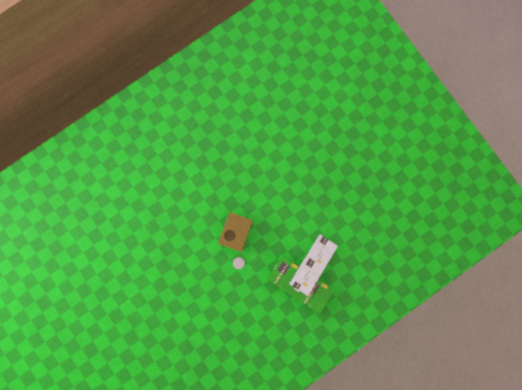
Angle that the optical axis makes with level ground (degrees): 87 deg
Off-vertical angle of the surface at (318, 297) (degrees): 90 deg
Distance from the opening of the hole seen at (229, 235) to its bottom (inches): 0.5 inches
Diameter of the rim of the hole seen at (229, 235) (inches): 0.9 inches
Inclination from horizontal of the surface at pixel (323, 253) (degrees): 14 deg
